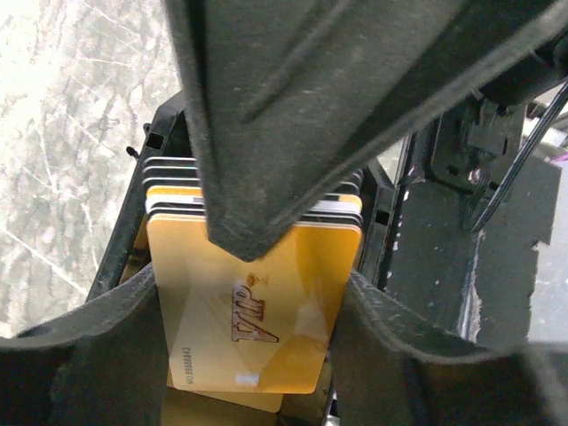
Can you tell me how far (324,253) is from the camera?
0.336 ft

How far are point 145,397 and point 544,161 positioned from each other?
0.339 metres

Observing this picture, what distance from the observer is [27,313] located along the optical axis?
214 millimetres

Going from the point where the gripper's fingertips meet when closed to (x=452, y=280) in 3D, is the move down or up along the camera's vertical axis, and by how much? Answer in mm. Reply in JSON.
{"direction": "down", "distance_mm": 29}

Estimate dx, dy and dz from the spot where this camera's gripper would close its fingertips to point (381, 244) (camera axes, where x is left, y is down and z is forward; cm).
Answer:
(-5.7, -0.3, 3.6)

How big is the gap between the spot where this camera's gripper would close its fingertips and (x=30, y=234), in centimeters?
15.8

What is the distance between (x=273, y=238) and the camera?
9.2cm

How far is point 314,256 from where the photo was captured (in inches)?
4.04

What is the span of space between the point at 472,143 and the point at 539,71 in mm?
59

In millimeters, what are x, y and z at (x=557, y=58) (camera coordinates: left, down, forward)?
(-161, -91, 228)

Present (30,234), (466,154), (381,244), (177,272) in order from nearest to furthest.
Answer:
1. (177,272)
2. (381,244)
3. (30,234)
4. (466,154)

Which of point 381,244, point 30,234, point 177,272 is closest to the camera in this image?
point 177,272

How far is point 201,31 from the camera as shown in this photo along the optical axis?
0.061 metres

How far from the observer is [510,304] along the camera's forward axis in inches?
11.09

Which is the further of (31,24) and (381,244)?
(31,24)

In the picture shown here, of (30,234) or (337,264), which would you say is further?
(30,234)

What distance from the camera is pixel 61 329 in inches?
2.87

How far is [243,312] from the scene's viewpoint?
115mm

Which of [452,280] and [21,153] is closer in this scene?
[21,153]

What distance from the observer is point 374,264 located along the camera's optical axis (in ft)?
0.596

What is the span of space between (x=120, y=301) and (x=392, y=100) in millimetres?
76

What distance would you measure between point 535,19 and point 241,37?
0.041 meters

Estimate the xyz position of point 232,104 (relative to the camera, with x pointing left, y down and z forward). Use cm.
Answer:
(0.9, -2.0, 6.9)

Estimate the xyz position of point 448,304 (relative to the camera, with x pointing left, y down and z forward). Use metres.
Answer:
(-0.116, 0.065, 0.272)

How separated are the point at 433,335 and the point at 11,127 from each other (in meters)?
0.263

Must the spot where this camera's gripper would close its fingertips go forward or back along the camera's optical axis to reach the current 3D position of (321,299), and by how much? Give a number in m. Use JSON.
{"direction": "back", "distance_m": 0.036}

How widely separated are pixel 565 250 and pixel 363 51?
323 millimetres
